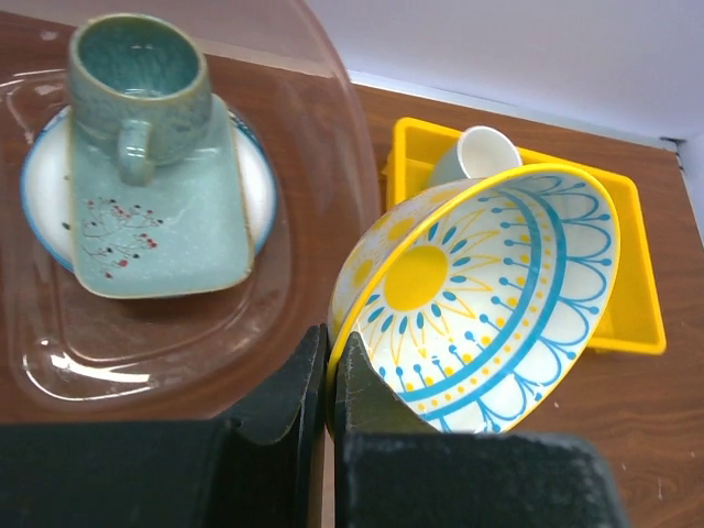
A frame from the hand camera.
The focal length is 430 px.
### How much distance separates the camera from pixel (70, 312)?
Approximately 0.377 metres.

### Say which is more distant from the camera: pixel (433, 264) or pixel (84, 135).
Pixel (84, 135) is further.

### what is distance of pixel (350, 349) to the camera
Its depth is about 0.120 metres.

